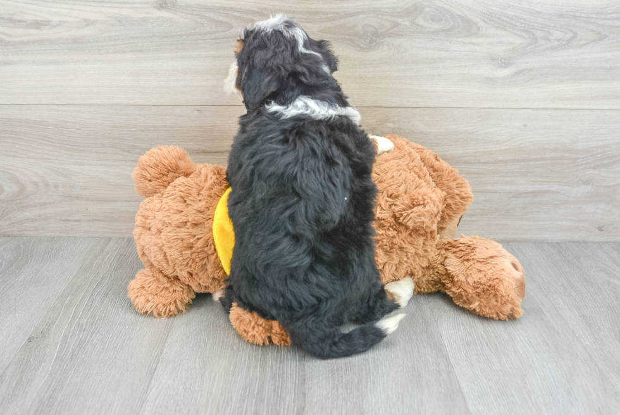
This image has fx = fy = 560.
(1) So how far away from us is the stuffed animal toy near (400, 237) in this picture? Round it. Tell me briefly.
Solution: About 0.59 m from the camera.
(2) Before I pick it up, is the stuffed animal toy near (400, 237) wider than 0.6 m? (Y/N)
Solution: N
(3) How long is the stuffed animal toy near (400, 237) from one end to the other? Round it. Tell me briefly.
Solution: Roughly 0.43 m.
